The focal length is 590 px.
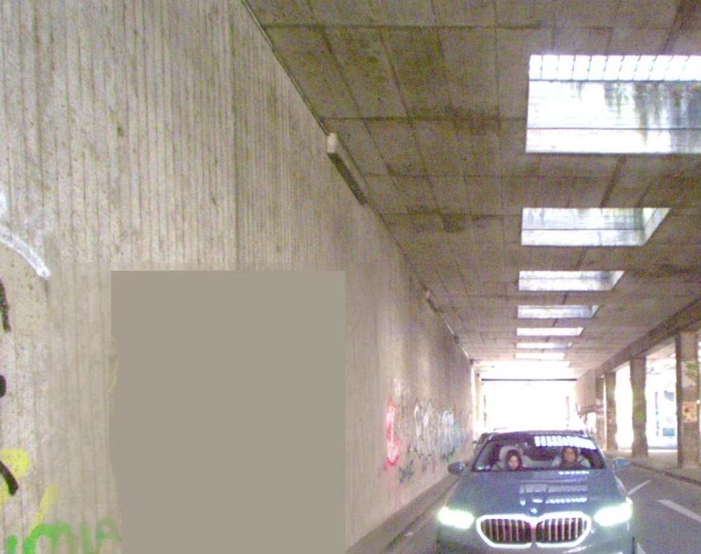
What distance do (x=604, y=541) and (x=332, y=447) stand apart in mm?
3477

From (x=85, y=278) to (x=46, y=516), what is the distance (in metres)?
1.19

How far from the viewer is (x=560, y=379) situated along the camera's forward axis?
139 ft

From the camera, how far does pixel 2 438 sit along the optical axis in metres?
2.88

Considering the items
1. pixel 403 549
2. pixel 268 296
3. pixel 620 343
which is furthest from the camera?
pixel 620 343

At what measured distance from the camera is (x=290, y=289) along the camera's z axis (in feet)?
20.5

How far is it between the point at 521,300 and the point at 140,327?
12.4 m

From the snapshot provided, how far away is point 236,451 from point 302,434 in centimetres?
138

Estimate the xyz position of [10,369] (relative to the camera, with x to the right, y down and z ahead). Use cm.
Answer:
(-139, 44, 300)

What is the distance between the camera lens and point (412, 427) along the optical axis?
1210 centimetres

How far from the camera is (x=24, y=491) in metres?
2.92

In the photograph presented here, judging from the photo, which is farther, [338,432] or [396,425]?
[396,425]

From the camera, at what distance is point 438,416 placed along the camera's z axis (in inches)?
628

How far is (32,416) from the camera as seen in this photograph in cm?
305

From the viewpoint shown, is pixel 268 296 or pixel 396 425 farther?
pixel 396 425

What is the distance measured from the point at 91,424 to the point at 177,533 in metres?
0.99

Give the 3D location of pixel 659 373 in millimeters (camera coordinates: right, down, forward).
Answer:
(20913, 5852, 36792)

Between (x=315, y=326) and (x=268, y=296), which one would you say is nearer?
(x=268, y=296)

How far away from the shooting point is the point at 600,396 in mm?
32010

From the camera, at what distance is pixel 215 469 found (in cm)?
441

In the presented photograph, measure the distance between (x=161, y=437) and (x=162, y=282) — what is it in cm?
95

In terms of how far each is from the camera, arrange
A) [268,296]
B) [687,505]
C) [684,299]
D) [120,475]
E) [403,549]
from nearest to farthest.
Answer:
[120,475]
[268,296]
[403,549]
[687,505]
[684,299]

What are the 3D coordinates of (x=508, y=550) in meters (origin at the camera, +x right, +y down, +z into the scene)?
(1.28, 2.25, 4.53)
